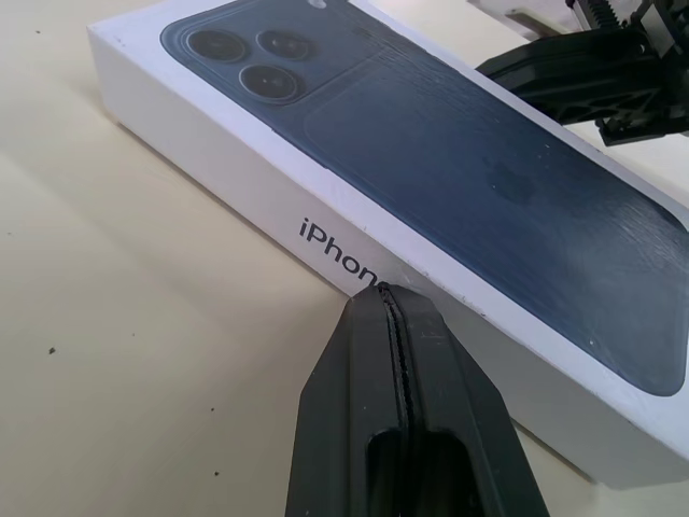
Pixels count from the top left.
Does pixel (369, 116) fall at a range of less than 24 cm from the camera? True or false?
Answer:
True.
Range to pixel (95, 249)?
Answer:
10.2 cm.
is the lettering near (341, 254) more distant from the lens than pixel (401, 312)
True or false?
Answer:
True.
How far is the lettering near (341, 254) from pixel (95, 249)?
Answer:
6.0 cm.
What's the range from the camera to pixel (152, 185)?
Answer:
11.8 cm.
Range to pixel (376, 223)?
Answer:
9.4 cm.
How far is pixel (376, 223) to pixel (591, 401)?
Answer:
5.8 cm.
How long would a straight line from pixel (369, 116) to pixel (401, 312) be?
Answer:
6.1 cm.
